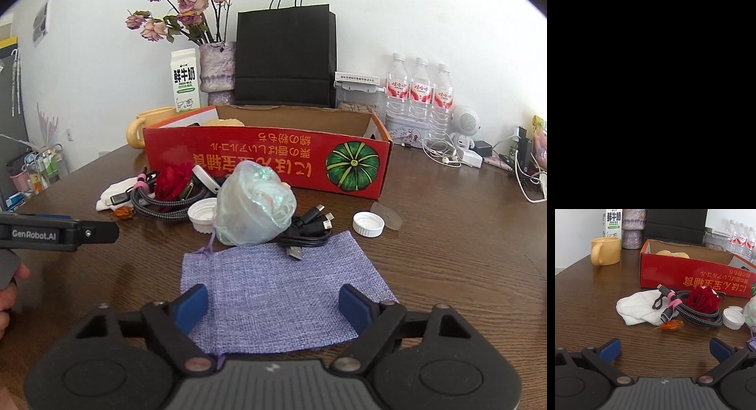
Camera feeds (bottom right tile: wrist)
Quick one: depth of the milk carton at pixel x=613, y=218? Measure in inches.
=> 18.4 inches
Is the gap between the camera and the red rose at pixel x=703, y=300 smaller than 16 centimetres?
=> no
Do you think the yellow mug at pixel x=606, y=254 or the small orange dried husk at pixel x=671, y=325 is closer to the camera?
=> the small orange dried husk
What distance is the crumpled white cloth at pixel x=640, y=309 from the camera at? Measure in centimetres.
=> 20.6 centimetres
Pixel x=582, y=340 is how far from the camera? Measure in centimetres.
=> 16.4 centimetres
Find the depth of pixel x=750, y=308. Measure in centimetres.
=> 18.7 centimetres
